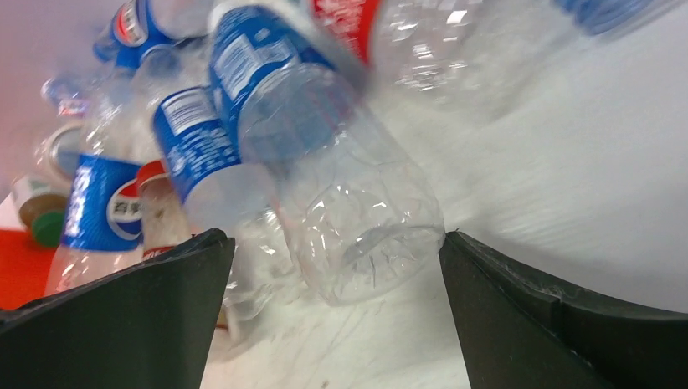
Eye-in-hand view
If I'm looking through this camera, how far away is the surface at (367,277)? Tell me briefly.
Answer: Around 16.5 cm.
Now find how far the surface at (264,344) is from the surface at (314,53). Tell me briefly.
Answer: Close to 17.7 cm.
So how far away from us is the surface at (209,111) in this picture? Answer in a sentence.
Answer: The depth is 19.9 cm.
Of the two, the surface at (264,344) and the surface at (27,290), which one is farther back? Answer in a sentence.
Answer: It's the surface at (27,290).
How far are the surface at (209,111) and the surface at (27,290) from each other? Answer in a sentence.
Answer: I'd say 34.8 cm.
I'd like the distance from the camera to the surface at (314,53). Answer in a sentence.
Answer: The camera is 18.0 cm from the surface at (314,53).
